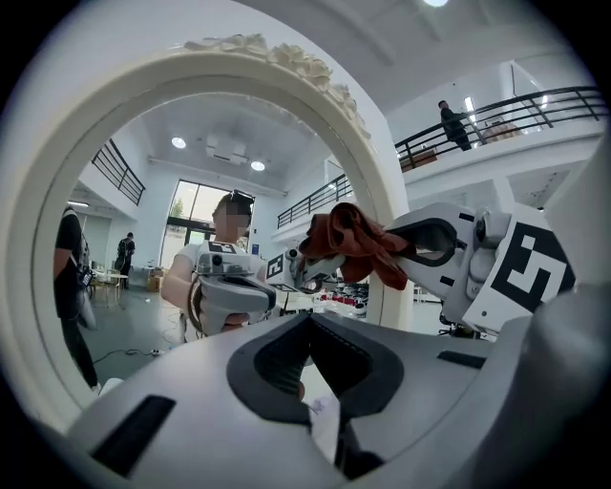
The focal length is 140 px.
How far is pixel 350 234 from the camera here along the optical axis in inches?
5.81

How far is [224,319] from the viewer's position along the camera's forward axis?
15.6 cm

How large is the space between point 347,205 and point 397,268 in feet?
0.29

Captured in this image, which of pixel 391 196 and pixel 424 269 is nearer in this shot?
pixel 424 269

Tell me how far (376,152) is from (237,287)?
11.83 inches

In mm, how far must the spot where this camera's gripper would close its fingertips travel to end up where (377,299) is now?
166

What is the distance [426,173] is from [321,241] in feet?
8.04

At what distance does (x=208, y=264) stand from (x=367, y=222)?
0.21 m

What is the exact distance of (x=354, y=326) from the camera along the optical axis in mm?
81

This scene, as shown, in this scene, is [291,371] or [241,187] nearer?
[291,371]

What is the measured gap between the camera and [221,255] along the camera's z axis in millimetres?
190

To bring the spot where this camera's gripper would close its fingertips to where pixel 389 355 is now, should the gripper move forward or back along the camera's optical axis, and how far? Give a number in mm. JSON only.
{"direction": "back", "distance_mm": 61}

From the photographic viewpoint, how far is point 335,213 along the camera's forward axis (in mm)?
160

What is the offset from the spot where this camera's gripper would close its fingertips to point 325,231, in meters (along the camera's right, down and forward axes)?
(0.014, -0.067, 0.060)

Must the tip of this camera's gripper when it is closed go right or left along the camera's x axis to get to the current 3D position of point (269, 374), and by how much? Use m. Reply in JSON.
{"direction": "left", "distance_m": 0.027}

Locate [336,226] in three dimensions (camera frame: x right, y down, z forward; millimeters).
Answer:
(33, -18, 156)

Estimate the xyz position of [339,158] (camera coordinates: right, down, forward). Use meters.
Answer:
(0.060, -0.153, 0.235)

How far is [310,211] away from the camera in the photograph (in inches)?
180.76

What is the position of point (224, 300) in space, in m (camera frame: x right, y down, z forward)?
(-0.098, 0.070, 0.153)

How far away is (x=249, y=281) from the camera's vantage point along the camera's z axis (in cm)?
18.7

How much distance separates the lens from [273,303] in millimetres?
168

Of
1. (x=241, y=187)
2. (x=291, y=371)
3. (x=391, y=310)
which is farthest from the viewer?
(x=241, y=187)

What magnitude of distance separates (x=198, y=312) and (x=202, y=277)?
0.186 feet

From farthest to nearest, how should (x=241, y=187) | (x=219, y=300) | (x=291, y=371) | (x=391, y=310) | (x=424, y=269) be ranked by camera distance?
1. (x=241, y=187)
2. (x=391, y=310)
3. (x=219, y=300)
4. (x=424, y=269)
5. (x=291, y=371)

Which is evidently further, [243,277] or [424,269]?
[243,277]

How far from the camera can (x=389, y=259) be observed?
147 mm

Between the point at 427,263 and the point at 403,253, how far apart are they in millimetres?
28
